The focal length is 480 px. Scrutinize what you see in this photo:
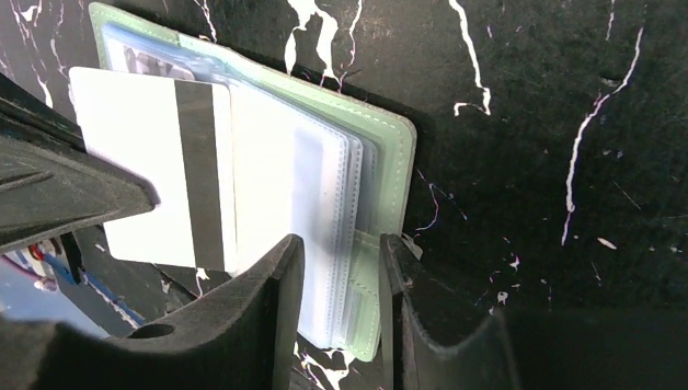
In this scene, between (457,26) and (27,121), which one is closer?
(457,26)

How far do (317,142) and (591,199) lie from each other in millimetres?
76

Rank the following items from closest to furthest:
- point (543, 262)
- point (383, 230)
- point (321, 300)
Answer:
point (543, 262)
point (383, 230)
point (321, 300)

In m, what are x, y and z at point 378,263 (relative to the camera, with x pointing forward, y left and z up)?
(0.156, -0.012, -0.022)

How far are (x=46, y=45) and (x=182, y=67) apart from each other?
135 mm

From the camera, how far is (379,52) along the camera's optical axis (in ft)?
0.43

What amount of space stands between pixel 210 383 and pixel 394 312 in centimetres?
5.4

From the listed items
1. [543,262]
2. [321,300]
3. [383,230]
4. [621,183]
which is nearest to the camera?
[621,183]

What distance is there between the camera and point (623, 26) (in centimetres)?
9.3

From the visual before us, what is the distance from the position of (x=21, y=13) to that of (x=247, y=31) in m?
0.18

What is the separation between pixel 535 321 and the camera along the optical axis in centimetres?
3.3

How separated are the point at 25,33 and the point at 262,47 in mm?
187

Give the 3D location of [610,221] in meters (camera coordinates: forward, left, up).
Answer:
(0.111, -0.064, -0.006)

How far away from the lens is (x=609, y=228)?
0.11m

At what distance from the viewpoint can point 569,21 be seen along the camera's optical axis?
0.324 feet

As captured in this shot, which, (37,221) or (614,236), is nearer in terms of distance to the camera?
(614,236)

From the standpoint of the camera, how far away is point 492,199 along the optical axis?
0.13 metres

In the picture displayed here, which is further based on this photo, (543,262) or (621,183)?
(543,262)

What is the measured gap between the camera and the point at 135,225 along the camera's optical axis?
0.19 meters

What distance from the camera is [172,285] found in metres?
0.29

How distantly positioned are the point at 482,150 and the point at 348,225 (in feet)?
0.16

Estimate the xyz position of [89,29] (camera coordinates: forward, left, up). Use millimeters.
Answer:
(221, 117, 76)

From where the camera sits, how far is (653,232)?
0.347 feet
